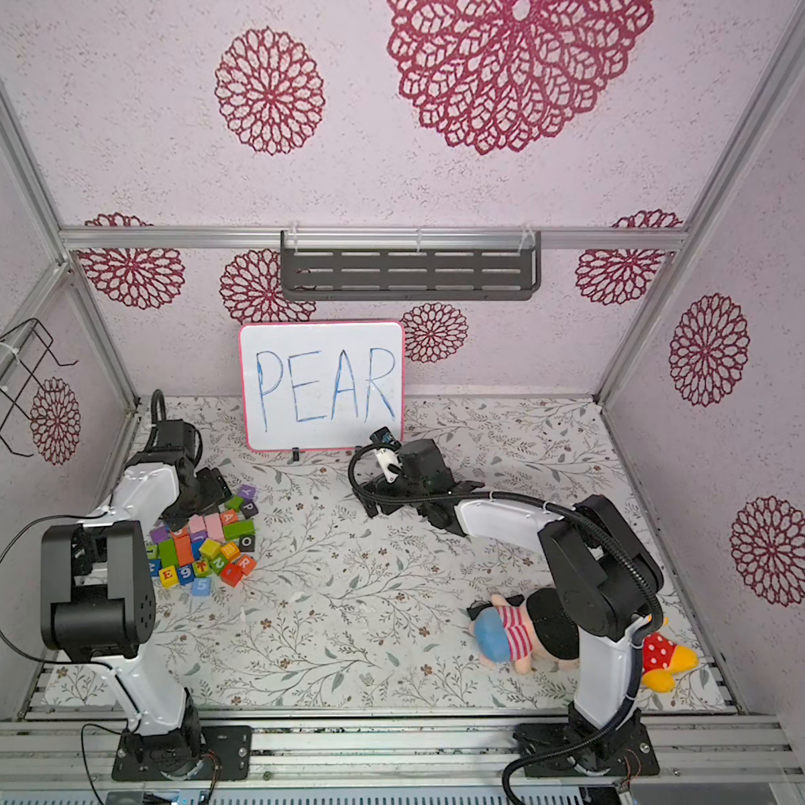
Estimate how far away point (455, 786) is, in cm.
73.3
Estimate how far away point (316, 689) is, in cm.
81.7
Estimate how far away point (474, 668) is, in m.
0.836
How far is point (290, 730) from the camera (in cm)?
78.7
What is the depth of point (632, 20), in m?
0.718
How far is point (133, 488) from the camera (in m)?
0.610
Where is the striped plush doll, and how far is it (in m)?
(504, 632), 0.807 m
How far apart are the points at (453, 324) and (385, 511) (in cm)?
49.1
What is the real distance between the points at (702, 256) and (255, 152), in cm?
84.8
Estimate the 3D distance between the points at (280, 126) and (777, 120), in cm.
78.2
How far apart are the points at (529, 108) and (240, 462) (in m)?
0.847
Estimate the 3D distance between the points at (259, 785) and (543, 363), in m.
1.050
